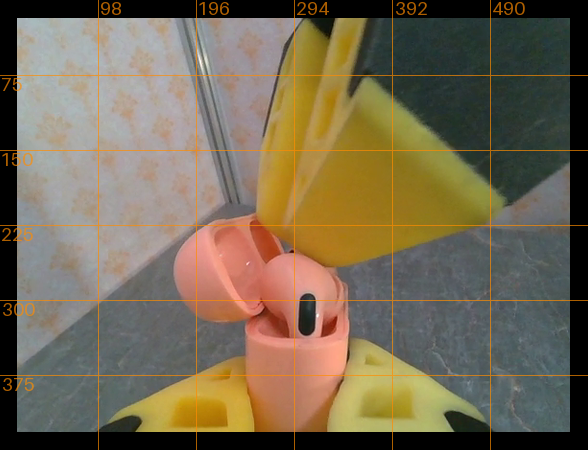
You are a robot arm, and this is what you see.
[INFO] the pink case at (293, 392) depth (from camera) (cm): 7.0
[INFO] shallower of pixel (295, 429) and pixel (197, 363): pixel (295, 429)
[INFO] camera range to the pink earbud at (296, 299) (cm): 7.6
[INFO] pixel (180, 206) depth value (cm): 82.4
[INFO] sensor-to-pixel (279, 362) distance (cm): 6.9
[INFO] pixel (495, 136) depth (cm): 6.3
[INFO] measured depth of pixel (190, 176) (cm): 84.4
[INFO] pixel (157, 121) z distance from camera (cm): 74.8
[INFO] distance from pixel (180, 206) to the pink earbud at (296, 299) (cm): 79.0
